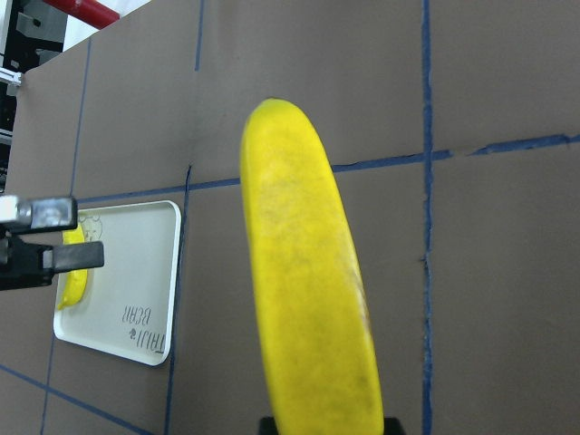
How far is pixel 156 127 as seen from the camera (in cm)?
77.4

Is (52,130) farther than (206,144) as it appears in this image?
Yes

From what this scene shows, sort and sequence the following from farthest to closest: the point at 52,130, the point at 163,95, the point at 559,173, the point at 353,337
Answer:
the point at 52,130
the point at 163,95
the point at 559,173
the point at 353,337

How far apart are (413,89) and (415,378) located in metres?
0.314

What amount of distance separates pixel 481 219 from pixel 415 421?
0.703ft

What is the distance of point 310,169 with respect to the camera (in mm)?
143

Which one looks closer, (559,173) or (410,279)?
(559,173)

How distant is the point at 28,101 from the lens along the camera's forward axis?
1.171 metres

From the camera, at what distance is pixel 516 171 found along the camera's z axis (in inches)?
15.77

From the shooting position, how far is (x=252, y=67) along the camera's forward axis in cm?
64.1

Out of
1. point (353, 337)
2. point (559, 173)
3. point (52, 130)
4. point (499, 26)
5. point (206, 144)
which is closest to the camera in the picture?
point (353, 337)

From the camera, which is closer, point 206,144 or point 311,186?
point 311,186

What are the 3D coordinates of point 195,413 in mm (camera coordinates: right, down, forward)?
(-140, 288, 611)

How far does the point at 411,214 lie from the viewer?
0.457 m

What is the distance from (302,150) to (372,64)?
0.412 metres

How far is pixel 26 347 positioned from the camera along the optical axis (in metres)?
0.962

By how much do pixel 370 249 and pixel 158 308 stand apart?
15.48 inches

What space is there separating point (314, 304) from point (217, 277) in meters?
0.516

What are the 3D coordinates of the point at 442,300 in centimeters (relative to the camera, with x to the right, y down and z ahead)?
(15.4, 8.6, 42.5)

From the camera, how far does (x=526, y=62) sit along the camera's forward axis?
40.8cm

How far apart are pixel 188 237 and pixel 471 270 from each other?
432mm

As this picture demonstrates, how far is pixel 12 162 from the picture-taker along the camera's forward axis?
1.182m

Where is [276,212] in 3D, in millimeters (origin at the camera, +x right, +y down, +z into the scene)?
(-5, -1, 135)
